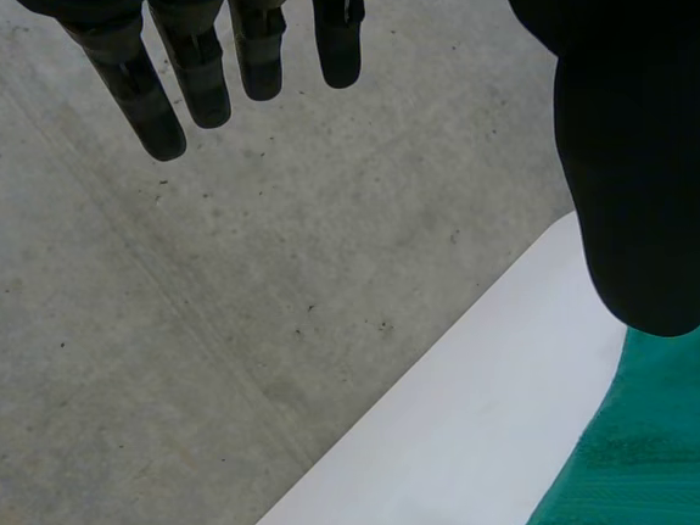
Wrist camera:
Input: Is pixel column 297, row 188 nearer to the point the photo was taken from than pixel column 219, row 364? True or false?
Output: False
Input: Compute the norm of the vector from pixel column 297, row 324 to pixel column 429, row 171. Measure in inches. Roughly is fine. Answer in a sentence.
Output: distance from pixel column 297, row 324 to pixel column 429, row 171 is roughly 14 inches
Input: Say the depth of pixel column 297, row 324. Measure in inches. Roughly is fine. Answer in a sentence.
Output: As far as I can tell, pixel column 297, row 324 is 27 inches from the camera.
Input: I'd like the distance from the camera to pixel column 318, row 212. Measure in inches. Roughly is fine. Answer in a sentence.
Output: The picture puts pixel column 318, row 212 at a depth of 29 inches.
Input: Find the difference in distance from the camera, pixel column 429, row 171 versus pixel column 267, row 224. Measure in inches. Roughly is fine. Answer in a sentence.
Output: Taking pixel column 267, row 224 as the reference, pixel column 429, row 171 is farther away by 5 inches.
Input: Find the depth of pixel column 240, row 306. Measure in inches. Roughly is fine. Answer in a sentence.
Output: Pixel column 240, row 306 has a depth from the camera of 26 inches.
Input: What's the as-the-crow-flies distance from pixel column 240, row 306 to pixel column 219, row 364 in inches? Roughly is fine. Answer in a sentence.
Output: A straight line from pixel column 240, row 306 to pixel column 219, row 364 would be 3 inches long.
